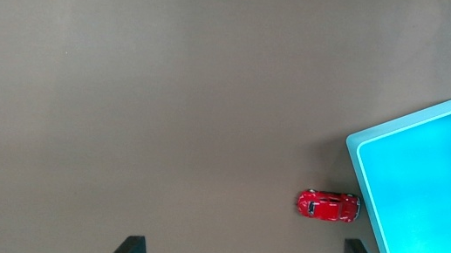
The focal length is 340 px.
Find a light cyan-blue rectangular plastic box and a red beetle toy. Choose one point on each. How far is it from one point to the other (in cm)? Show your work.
Light cyan-blue rectangular plastic box: at (441, 171), depth ≈ 60.3 cm
Red beetle toy: at (317, 204), depth ≈ 57.1 cm
Gap in the image plane ≈ 23.3 cm
Depth gap = 60.3 − 57.1 = 3.2 cm
Total distance = √(gap in the image plane² + depth gap²) = √(23.3² + 3.2²) = 23.5 cm
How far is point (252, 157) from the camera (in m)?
0.585
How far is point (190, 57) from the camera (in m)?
0.554
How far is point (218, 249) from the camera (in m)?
0.608
